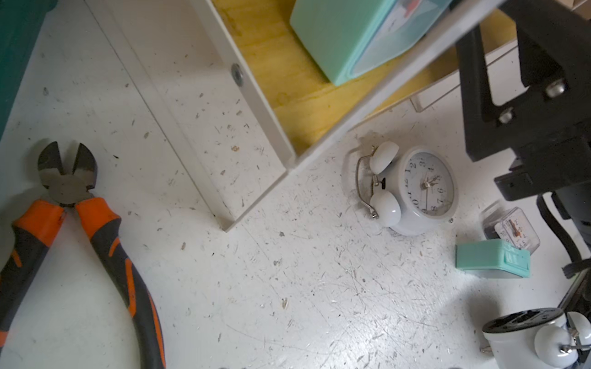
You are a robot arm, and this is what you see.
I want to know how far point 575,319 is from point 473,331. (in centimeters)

10.2 cm

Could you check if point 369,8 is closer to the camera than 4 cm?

no

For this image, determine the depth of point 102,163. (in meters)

Roughly 0.237 m.

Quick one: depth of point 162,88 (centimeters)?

Close to 26.8 cm.

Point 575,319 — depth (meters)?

0.264 m.

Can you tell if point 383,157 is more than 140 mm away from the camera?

yes

